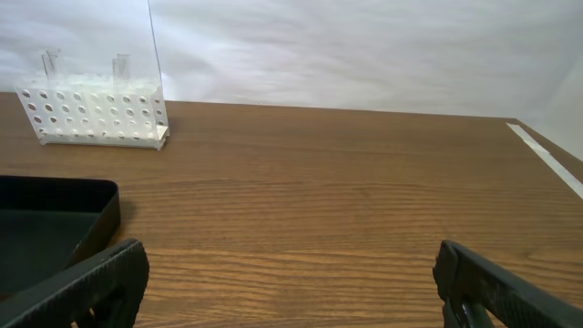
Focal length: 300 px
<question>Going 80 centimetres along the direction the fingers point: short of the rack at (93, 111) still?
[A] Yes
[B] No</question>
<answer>[B] No</answer>
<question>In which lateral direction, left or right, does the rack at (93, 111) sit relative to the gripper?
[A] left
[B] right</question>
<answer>[A] left</answer>
